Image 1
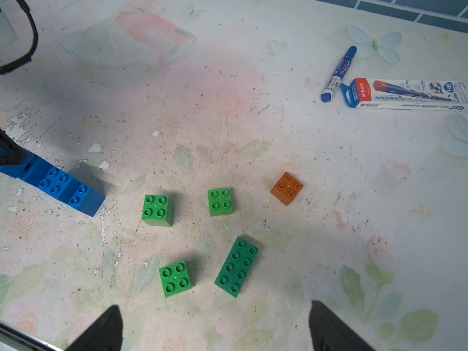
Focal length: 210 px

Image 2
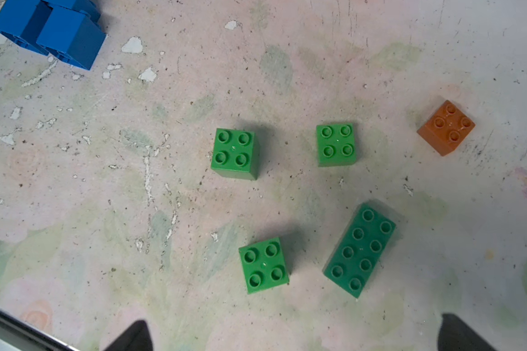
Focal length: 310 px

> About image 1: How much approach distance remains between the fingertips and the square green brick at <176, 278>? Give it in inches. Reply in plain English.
Along the tool axis, the square green brick at <176, 278> sits beyond the tool tip by 4.4 inches.
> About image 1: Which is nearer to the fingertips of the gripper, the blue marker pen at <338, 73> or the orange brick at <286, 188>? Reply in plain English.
The jaws are nearer to one of the blue marker pen at <338, 73> and the orange brick at <286, 188>, namely the orange brick.
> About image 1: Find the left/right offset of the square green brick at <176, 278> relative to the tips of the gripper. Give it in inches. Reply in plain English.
The horizontal offset in the image from the tool tip to the square green brick at <176, 278> is 1.6 inches left.
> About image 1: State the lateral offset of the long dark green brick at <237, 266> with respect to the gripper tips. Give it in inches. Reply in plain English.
The side offset from the fingertips to the long dark green brick at <237, 266> works out to 1.3 inches right.
